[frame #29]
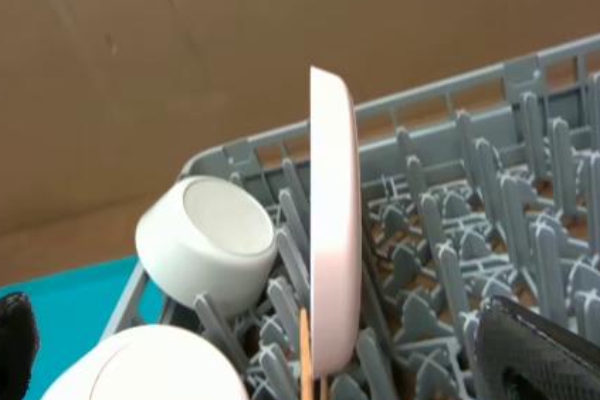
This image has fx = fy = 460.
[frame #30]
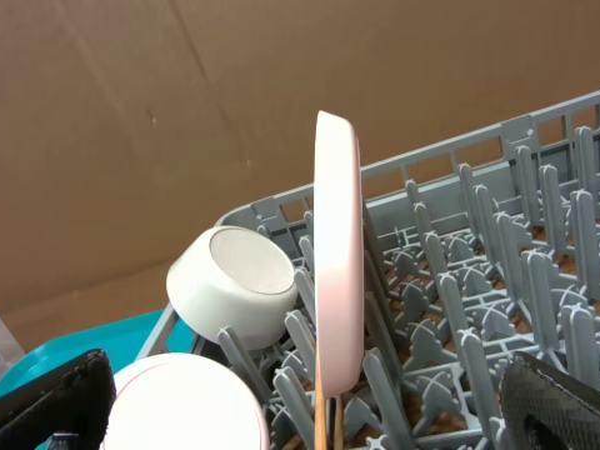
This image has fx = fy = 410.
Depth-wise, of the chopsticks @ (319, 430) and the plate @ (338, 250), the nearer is the plate.
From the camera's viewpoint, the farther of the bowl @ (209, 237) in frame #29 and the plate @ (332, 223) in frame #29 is the bowl.
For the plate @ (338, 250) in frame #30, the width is 23 mm.
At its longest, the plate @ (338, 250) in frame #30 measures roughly 145 mm.
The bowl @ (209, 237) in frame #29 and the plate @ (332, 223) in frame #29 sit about 155 mm from each other.
